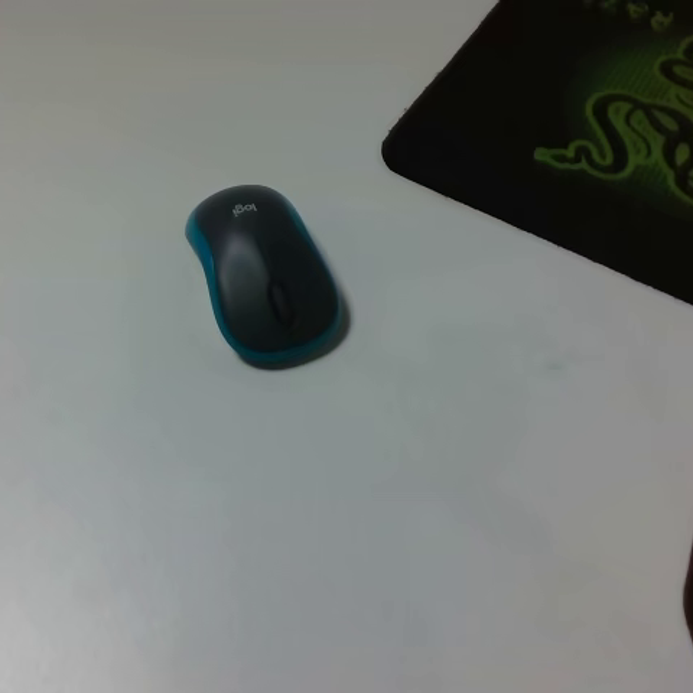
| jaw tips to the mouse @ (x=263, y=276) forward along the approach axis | 11 inches |
